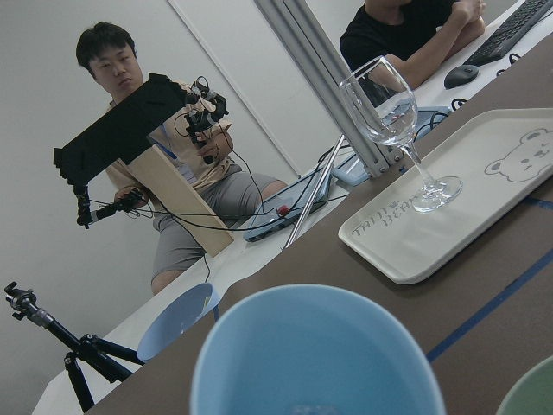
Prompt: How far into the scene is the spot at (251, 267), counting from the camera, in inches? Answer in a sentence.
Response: The camera is separated from the spot at (251, 267) by 40.7 inches.

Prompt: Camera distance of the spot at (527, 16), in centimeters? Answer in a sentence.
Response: The depth of the spot at (527, 16) is 114.1 centimeters.

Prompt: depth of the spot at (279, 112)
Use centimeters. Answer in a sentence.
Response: The range from the camera to the spot at (279, 112) is 254.5 centimeters.

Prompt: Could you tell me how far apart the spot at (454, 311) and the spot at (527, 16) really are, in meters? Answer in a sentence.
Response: Measured in 3D, the distance from the spot at (454, 311) to the spot at (527, 16) is 1.149 meters.

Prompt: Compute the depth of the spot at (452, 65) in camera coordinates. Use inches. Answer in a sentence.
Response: The spot at (452, 65) is at a depth of 51.5 inches.

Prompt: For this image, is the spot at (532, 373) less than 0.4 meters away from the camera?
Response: yes

